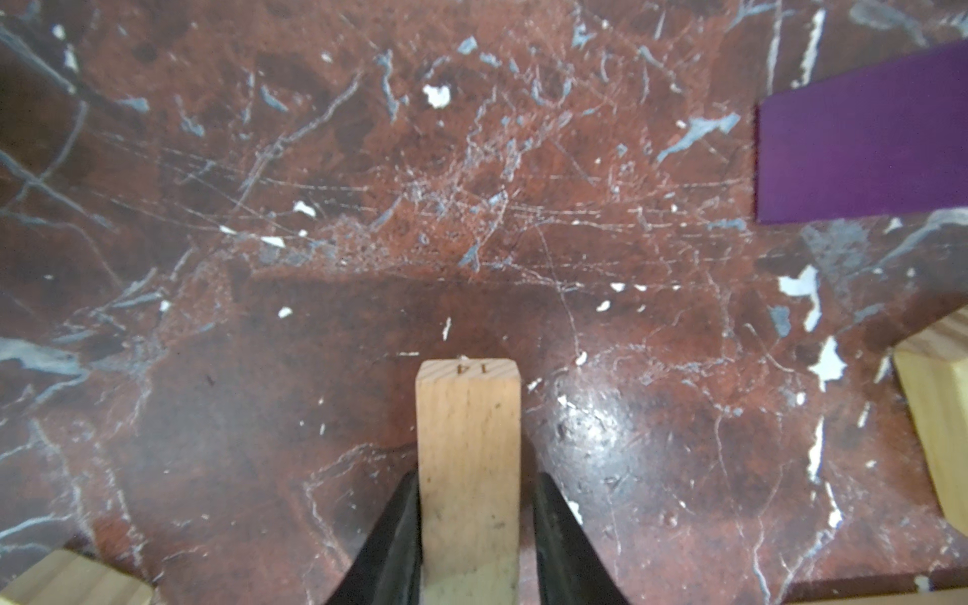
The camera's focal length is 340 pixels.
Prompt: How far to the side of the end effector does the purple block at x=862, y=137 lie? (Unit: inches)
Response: Right: 3.3 inches

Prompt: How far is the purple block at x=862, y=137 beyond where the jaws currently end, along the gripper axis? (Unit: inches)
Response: About 0.7 inches

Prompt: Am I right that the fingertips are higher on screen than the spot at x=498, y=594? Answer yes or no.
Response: Yes

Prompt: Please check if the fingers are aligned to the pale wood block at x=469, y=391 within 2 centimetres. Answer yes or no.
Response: No

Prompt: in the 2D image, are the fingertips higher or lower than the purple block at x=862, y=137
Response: Lower

